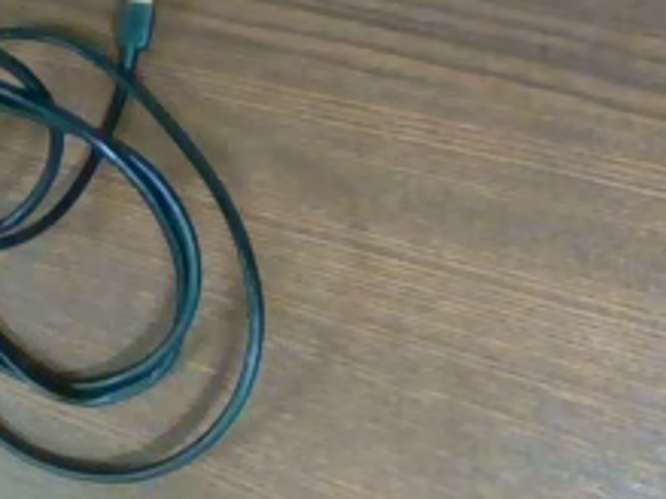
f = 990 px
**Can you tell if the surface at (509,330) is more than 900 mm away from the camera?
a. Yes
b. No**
b.

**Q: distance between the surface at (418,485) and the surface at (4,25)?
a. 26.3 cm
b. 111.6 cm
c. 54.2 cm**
a.

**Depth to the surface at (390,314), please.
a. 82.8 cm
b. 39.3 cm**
b.

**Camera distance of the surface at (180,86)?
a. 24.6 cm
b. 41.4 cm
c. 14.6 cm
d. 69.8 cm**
b.

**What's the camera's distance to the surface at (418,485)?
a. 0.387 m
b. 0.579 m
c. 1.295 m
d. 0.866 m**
a.

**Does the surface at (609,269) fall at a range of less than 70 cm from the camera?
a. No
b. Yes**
b.

